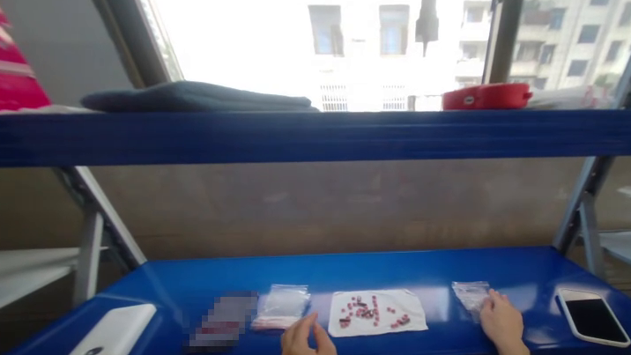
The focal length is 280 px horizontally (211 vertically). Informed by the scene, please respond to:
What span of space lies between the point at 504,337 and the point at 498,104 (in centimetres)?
39.8

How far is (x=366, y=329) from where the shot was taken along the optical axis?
1.319 ft

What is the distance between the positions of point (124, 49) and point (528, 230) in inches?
53.60

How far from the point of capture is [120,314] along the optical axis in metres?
0.513

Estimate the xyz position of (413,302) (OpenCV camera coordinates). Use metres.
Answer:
(0.179, 0.312, 0.461)

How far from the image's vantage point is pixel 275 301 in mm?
496

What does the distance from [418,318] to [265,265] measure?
2.328 ft

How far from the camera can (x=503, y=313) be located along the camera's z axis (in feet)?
1.130

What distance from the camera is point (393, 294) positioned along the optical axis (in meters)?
0.498

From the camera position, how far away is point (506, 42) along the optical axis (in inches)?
29.72

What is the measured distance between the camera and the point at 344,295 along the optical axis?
20.17 inches

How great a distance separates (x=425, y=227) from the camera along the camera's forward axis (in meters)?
0.947

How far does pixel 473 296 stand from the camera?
1.425ft

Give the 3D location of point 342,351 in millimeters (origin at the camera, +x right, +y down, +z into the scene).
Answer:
(33, 363, 380)

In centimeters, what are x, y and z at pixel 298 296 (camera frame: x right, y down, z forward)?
(-4.0, 29.8, 50.7)
